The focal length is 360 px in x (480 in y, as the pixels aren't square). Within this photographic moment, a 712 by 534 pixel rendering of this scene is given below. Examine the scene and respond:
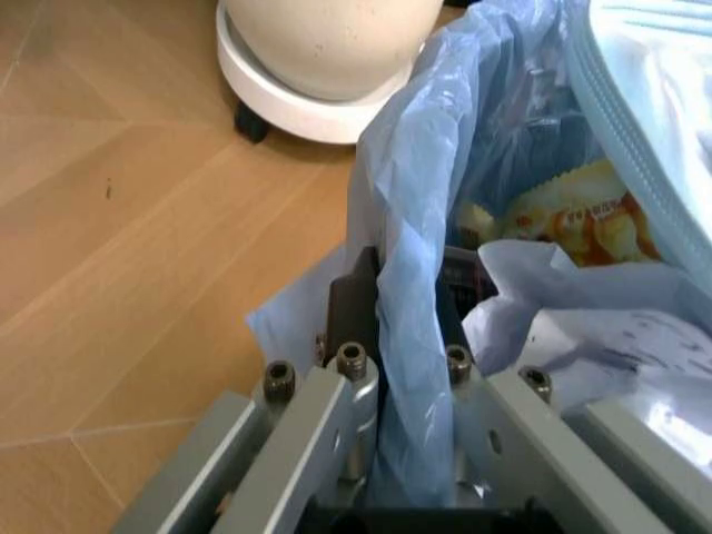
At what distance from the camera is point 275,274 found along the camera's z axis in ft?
1.772

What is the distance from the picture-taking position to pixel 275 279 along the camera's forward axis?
536mm

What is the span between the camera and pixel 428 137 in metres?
0.105

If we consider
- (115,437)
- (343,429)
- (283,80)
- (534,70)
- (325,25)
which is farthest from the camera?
(283,80)

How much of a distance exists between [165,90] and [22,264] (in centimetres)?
32.2

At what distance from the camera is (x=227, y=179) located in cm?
60.1

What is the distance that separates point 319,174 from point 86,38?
1.635 feet

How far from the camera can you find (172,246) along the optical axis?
1.726 ft

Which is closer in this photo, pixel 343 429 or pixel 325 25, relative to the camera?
pixel 343 429

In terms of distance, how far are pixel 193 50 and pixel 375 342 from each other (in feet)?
2.613

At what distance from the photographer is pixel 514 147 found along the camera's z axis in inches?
7.21

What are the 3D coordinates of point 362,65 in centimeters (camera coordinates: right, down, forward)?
(1.2, -22.1, 52.3)

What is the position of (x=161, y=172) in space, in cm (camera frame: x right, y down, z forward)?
(-31.1, -11.6, 58.1)

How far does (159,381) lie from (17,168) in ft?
1.154

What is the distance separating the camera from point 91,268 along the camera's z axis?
1.598 ft

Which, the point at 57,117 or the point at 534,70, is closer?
the point at 534,70

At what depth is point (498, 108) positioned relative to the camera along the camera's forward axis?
0.549 feet

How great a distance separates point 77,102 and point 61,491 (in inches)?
19.07

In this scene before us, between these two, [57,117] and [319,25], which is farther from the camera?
[57,117]

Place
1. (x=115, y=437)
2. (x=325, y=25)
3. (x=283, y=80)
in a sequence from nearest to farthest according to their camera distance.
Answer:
(x=115, y=437), (x=325, y=25), (x=283, y=80)

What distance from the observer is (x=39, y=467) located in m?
0.380

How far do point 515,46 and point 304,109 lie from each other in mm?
451

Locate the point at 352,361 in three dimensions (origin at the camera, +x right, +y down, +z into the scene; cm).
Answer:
(0.0, 1.7, 9.0)
